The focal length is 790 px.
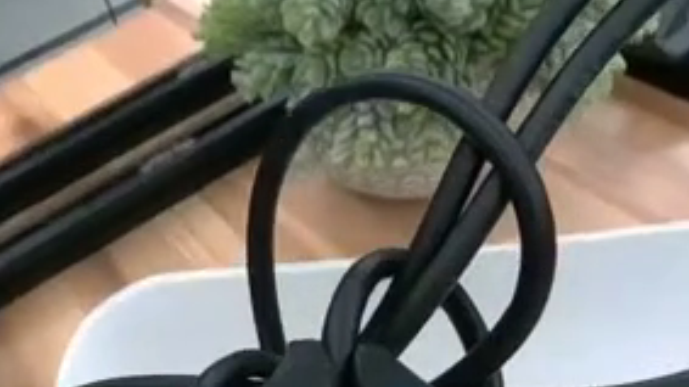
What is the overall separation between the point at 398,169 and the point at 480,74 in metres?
0.042

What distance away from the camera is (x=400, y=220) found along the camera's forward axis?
312 mm

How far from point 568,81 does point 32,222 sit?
266 millimetres

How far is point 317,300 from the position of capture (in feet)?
0.637

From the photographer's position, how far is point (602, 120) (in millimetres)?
337

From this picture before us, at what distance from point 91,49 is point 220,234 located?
20.0 cm

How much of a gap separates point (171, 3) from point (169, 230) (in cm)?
20.7

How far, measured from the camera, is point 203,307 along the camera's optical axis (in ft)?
0.633

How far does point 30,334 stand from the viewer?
0.973 ft

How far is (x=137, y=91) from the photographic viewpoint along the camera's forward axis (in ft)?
1.234

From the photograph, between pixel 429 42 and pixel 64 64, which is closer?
pixel 429 42

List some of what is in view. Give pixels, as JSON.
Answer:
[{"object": "thin black loose coil", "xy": [517, 259]}]

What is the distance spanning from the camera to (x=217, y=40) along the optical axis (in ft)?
0.897

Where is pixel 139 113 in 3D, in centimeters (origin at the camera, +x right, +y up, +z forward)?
(-9.6, 3.7, 36.2)

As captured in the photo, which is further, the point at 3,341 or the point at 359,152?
the point at 3,341

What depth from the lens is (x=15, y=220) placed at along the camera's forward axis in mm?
330

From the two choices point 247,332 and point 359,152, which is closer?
point 247,332

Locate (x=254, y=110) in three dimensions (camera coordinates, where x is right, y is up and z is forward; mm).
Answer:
(-41, 36, 351)
